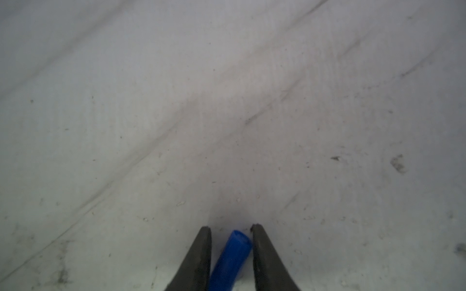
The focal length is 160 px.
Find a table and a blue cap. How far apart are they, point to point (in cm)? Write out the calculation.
Table: at (227, 101), depth ≈ 10.6 cm
Blue cap: at (232, 257), depth ≈ 8.7 cm
Gap across the image ≈ 8.2 cm
Depth gap = 10.6 − 8.7 = 1.9 cm
Total distance = √(gap across the image² + depth gap²) = √(8.2² + 1.9²) = 8.4 cm
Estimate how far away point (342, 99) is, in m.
0.10
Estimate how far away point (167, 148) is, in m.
0.10
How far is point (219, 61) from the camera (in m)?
0.11
